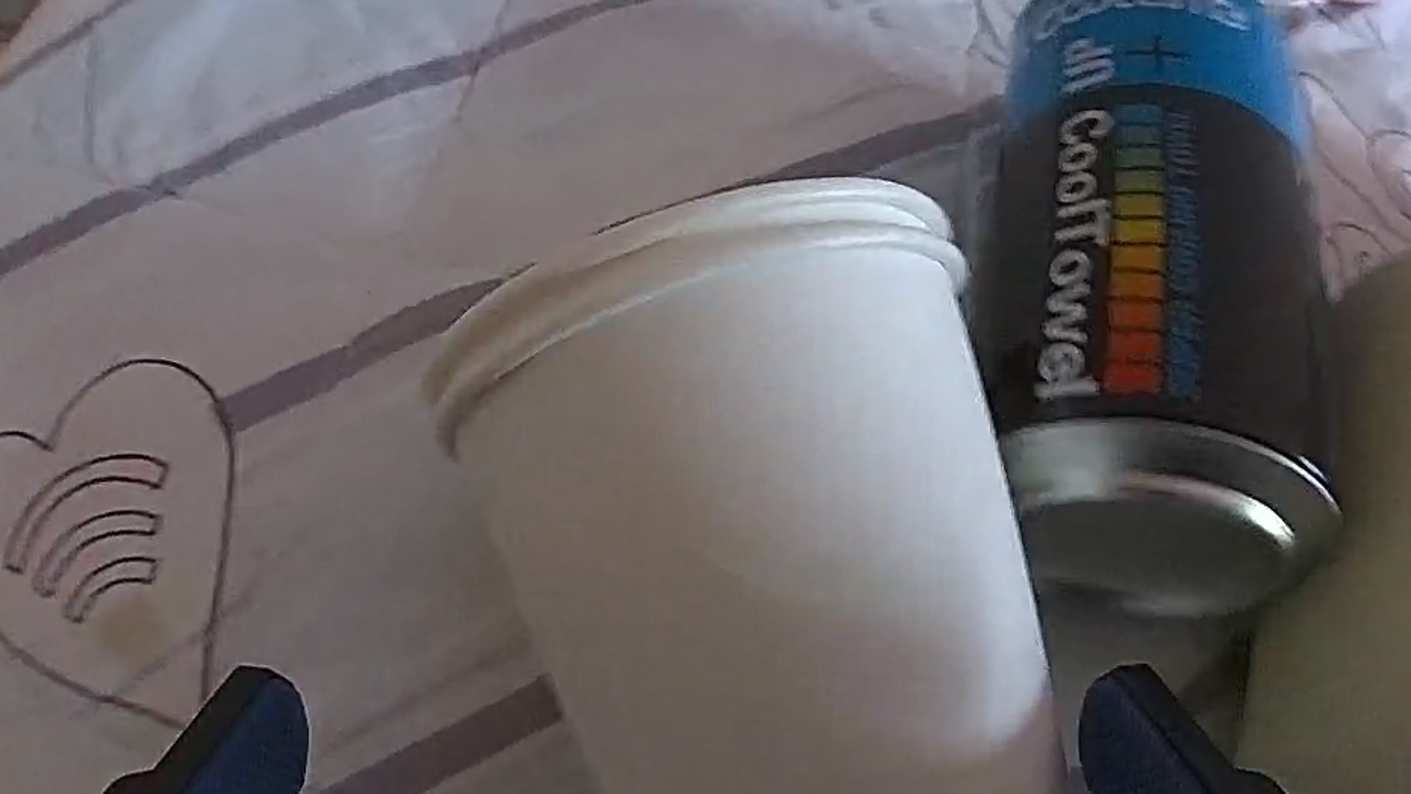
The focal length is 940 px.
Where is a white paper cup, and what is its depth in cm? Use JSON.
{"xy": [784, 623], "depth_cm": 9.0}
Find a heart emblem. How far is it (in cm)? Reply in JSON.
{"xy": [96, 540], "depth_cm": 13.7}
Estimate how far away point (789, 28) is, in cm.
20.3
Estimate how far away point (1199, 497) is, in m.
0.109
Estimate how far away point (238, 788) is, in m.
0.089
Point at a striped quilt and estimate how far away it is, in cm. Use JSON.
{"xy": [345, 47], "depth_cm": 18.8}
